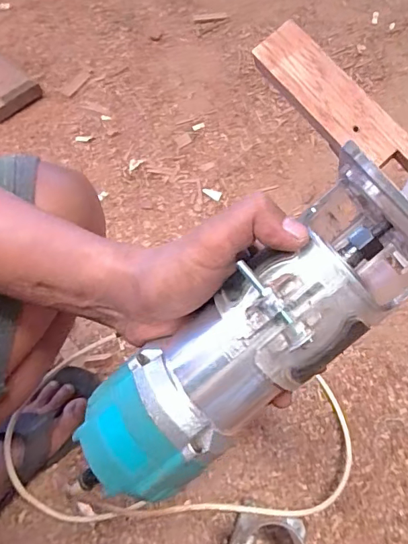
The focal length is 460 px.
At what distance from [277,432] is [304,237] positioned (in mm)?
481

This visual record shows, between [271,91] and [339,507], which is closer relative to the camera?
[339,507]

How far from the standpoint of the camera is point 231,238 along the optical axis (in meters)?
0.224

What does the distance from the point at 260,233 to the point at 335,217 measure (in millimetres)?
73

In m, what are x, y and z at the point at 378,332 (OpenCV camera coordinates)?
(0.274, 0.088, 0.707)

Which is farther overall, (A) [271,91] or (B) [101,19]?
(B) [101,19]

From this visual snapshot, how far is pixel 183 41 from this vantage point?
1.023 meters

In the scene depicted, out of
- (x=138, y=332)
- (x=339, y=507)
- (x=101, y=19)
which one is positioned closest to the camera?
(x=138, y=332)

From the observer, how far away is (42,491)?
0.630m

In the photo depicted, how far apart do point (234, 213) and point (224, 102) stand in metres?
0.765

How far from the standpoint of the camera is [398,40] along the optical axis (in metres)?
0.994

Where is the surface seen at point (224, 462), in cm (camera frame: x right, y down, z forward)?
(3.2, 24.3, 63.5)

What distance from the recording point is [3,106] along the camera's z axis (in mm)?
903

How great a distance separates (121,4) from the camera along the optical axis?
3.572 feet

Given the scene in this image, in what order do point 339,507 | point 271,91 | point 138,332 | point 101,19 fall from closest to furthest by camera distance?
point 138,332
point 339,507
point 271,91
point 101,19

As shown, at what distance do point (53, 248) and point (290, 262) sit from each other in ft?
0.444

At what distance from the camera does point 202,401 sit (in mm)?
254

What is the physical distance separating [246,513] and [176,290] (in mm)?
459

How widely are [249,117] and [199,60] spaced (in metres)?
0.209

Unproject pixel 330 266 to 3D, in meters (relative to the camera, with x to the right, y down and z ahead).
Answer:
(0.065, -0.004, 0.229)

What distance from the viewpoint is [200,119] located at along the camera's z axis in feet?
2.928

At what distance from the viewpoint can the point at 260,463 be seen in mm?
630
